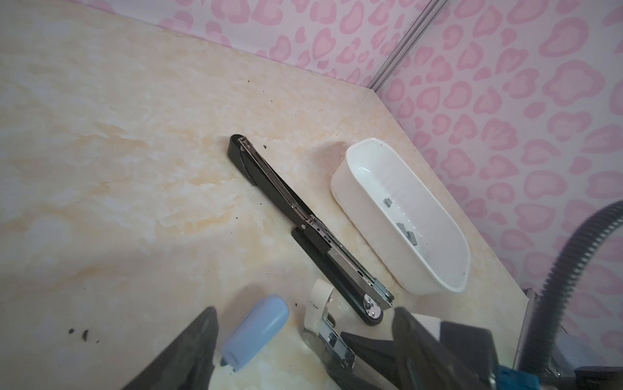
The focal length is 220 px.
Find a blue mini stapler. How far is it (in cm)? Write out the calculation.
Pixel: (256, 332)
Endpoints: (241, 322), (266, 344)
Apparent size = √((266 - 241)² + (344 - 322)²) = 33 px
Real size ≈ 2.6 cm
Depth = focal length · real size / apparent size = 220 · 2.6 / 33 = 17.3 cm
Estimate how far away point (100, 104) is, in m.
0.24
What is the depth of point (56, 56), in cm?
24.9
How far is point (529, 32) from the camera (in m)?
0.52
